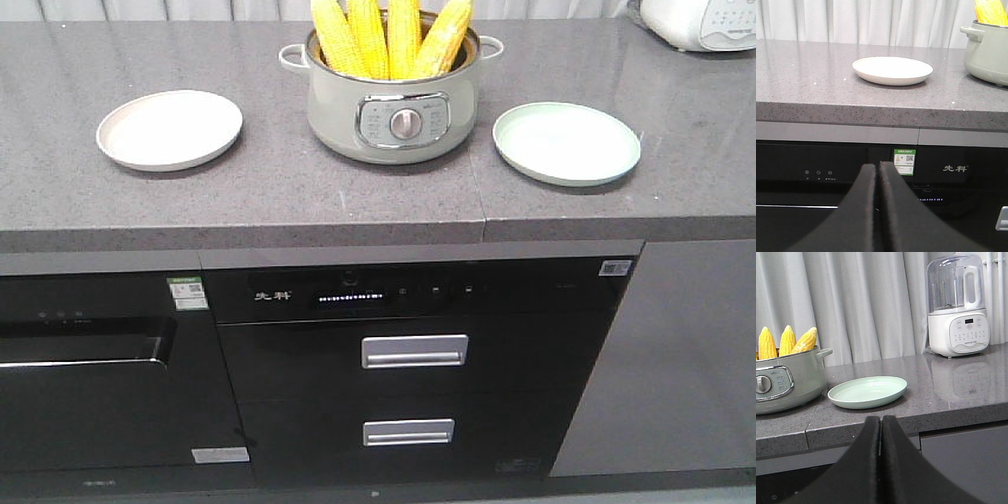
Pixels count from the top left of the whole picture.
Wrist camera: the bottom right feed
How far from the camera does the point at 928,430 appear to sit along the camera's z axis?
1.798ft

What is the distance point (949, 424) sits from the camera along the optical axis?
0.54m

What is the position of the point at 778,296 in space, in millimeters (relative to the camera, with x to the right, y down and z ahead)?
(-422, -332, 1058)

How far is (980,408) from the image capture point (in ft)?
1.75

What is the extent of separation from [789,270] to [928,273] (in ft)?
1.82

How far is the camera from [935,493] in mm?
63

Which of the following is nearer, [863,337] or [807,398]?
[807,398]

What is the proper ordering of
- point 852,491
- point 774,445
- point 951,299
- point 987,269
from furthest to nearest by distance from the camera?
point 987,269 > point 951,299 > point 774,445 > point 852,491

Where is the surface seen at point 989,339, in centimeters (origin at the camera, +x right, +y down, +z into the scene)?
(38.7, -14.0, 94.8)

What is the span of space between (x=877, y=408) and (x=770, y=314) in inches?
28.37

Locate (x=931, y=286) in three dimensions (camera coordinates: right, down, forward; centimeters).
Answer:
(19.5, -36.5, 103.3)

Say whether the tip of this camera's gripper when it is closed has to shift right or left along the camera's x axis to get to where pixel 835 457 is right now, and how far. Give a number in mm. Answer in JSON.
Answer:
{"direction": "left", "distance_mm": 97}

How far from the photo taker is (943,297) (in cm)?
102.7

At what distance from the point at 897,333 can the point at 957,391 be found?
56.1 cm

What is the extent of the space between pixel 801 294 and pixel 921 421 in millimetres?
781

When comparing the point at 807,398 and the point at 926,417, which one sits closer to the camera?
the point at 926,417

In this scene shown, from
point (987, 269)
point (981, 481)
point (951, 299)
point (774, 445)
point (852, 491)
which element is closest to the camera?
point (852, 491)

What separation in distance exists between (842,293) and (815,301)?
11.5cm

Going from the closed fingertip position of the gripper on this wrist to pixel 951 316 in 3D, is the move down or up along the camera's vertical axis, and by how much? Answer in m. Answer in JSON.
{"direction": "up", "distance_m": 0.246}

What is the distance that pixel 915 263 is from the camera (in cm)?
106.1

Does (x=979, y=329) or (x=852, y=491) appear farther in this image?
(x=979, y=329)

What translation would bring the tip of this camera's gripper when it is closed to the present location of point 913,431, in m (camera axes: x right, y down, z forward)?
(0.066, 0.082, 0.414)

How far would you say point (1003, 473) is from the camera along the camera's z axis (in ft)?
1.94

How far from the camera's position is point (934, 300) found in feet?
3.41

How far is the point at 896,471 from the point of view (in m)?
0.07

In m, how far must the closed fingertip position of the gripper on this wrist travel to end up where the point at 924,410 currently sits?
0.43

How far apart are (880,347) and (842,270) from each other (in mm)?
351
